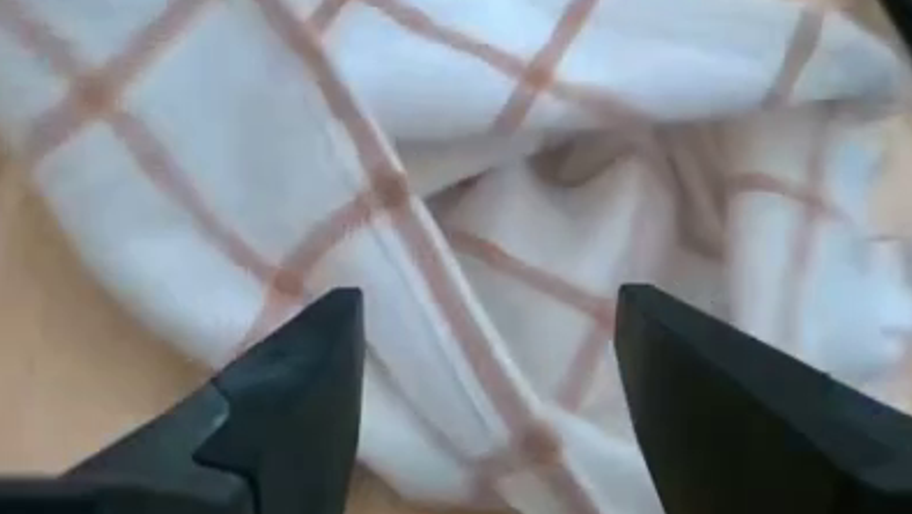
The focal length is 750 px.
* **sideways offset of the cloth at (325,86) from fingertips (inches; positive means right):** -1.2
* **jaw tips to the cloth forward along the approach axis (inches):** 3.1
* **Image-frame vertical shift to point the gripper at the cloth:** up
